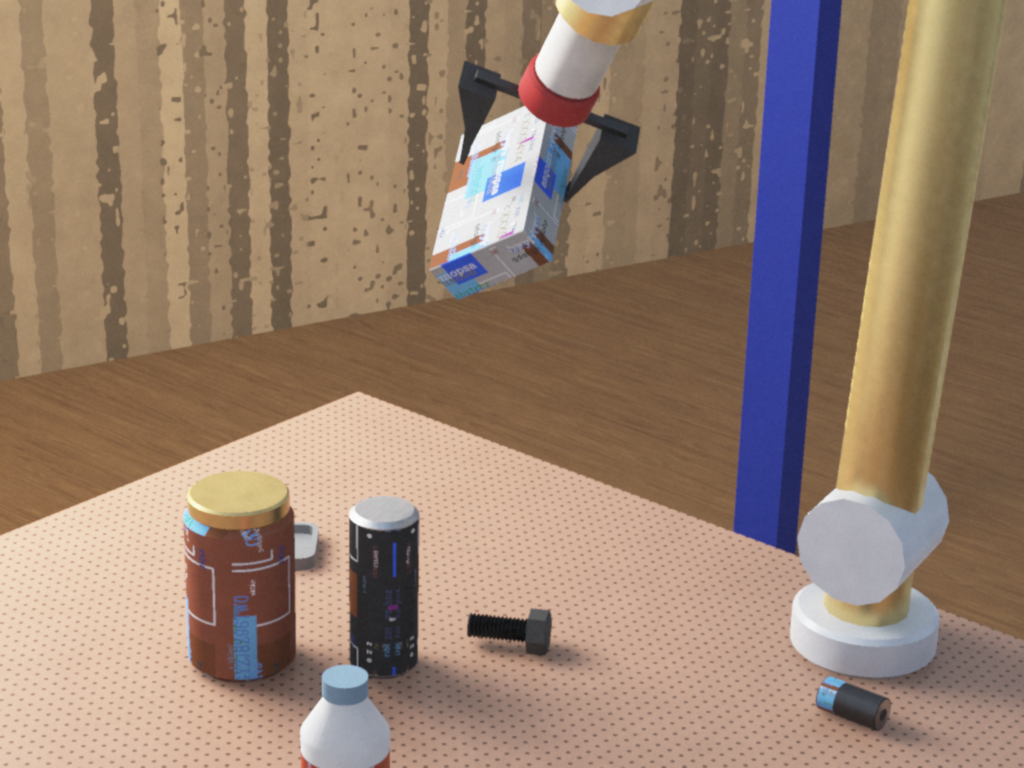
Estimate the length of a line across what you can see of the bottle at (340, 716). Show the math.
True size ~ 4.8 cm
Opposite edges: (308, 716), (382, 716)
Size in pixels = 382 - 308 = 74 px
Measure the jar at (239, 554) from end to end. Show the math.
True size ~ 16.0 cm
Opposite edges: (238, 471), (241, 682)
Size in pixels = sqrt((241 - 238)**2 + (682 - 471)**2) = 211 px
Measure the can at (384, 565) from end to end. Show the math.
True size ~ 14.1 cm
Opposite edges: (384, 496), (384, 678)
Size in pixels = 678 - 496 = 182 px
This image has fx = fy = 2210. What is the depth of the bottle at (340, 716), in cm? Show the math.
Distance = focal length * true size / size in pixels = 2210 * 4.8 / 74 = 143.4 cm
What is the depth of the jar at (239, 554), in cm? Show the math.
Distance = focal length * true size / size in pixels = 2210 * 16.0 / 211 = 167.6 cm
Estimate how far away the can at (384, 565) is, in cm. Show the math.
Distance = focal length * true size / size in pixels = 2210 * 14.1 / 182 = 171.2 cm
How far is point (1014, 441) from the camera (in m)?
4.14
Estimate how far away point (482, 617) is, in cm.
174.3
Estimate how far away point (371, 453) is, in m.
2.08
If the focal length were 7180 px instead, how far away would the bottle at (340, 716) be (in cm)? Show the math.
Distance = focal length * true size / size in pixels = 7180 * 4.8 / 74 = 465.7 cm
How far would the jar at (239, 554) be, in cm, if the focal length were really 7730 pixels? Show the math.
Distance = focal length * true size / size in pixels = 7730 * 16.0 / 211 = 586.2 cm
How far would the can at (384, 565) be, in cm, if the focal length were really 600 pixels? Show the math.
Distance = focal length * true size / size in pixels = 600 * 14.1 / 182 = 46.5 cm
